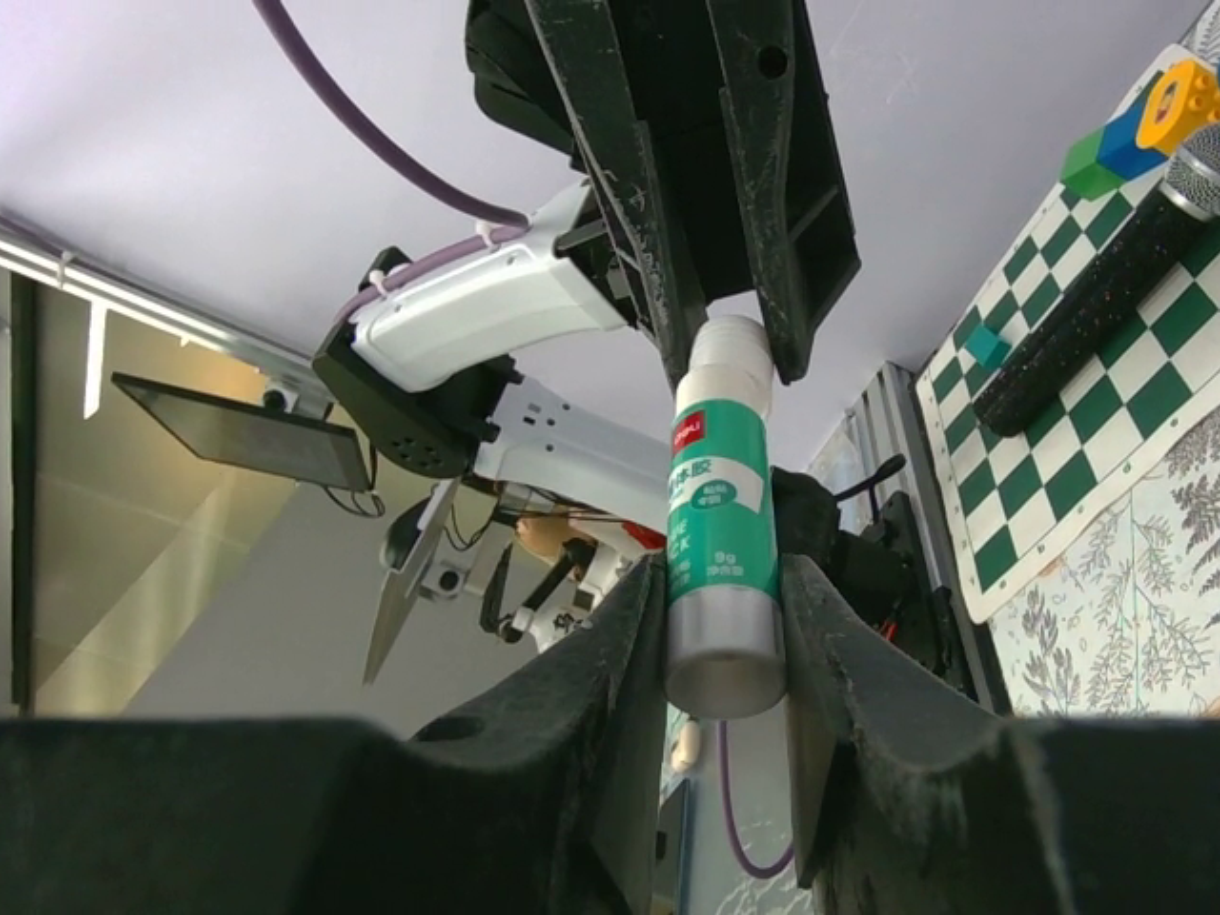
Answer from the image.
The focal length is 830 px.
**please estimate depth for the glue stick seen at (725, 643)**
12.0 cm

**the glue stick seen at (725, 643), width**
1.8 cm

